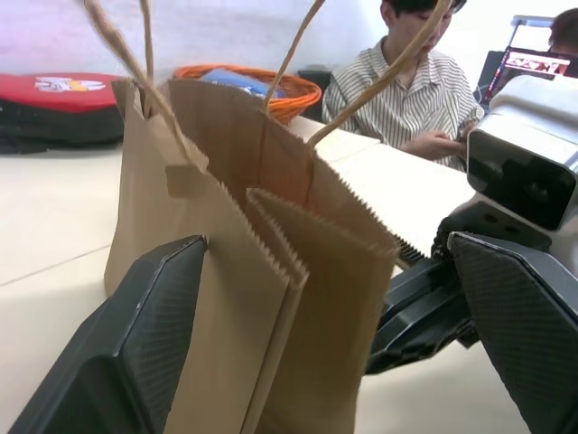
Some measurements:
Input: Which is nearest the camera out of the striped shirt @ x=406, y=100 and point x=548, y=212?
Options: the striped shirt @ x=406, y=100 | point x=548, y=212
Output: point x=548, y=212
Input: Hey, which is nearer the camera, point x=538, y=176 or point x=442, y=119?
Options: point x=538, y=176 | point x=442, y=119
Output: point x=538, y=176
Input: Find the depth of point x=497, y=253.
Options: 8.0 centimetres | 4.7 centimetres
Output: 8.0 centimetres
Input: Estimate depth: point x=427, y=69.
Options: 93.5 centimetres | 159.3 centimetres
Output: 93.5 centimetres
Input: Compared to point x=559, y=309, how much farther from the lens is point x=469, y=213?
Options: 10.4 centimetres | 5.2 centimetres
Output: 10.4 centimetres
Input: how far apart point x=497, y=253 and point x=538, y=176
Options: 10.5 centimetres | 6.8 centimetres | 4.4 centimetres | 2.9 centimetres
Output: 6.8 centimetres
Input: Find the real distance, not the image one, between the striped shirt @ x=406, y=100 and point x=548, y=212.
Options: 50.8 centimetres | 153.0 centimetres | 29.3 centimetres | 88.1 centimetres
Output: 88.1 centimetres
